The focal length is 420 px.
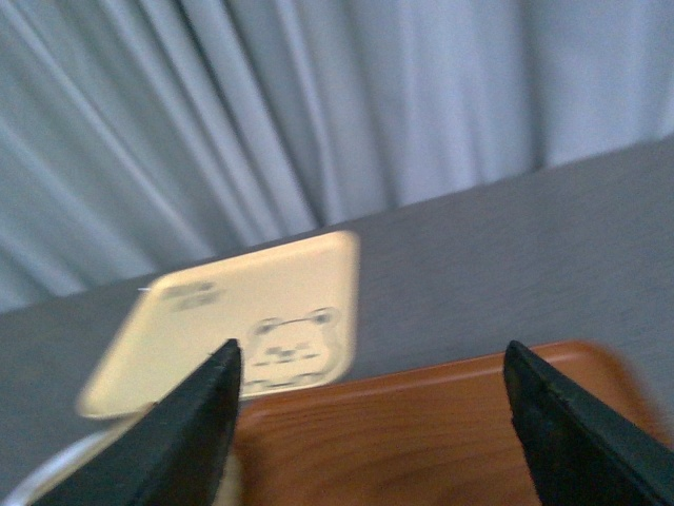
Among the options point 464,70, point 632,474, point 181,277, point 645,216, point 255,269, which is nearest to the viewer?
point 632,474

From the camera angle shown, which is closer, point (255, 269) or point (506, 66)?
point (506, 66)

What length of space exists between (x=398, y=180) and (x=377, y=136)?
0.214ft

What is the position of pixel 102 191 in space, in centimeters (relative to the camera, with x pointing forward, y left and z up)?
(58.5, 33.0, 9.4)

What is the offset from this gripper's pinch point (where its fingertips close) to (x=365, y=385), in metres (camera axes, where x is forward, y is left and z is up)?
(0.252, -0.016, -0.084)

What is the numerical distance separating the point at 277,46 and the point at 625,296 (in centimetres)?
39.9

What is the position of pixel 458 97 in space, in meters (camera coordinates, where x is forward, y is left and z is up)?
(0.456, -0.132, 0.175)

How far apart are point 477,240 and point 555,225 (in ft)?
0.254

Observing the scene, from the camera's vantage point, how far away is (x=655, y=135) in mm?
471

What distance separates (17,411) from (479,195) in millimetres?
643

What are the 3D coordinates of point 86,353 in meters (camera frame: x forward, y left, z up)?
(0.570, 0.343, -0.131)

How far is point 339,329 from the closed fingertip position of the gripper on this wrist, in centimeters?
32.5

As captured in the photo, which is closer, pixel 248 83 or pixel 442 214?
pixel 248 83

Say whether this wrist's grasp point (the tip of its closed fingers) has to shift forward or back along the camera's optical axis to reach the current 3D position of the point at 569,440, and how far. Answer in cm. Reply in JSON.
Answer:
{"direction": "back", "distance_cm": 2.5}

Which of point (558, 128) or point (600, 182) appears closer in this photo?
point (600, 182)

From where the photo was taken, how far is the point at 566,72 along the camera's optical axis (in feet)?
1.414

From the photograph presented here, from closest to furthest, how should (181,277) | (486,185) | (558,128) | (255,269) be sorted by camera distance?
(558,128) → (486,185) → (255,269) → (181,277)

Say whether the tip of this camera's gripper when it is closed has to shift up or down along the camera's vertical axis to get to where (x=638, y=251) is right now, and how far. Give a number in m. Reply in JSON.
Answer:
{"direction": "up", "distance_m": 0.028}

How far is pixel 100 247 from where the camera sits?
2.073 ft

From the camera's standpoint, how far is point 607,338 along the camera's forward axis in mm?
309

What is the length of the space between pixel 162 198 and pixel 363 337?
34.6cm

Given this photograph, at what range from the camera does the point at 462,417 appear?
0.303 m

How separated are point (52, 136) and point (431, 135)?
47.8cm

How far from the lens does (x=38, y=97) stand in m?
0.499

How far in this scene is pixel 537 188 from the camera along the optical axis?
480 mm

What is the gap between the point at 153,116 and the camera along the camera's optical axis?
1.648 feet

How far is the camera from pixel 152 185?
55.3cm
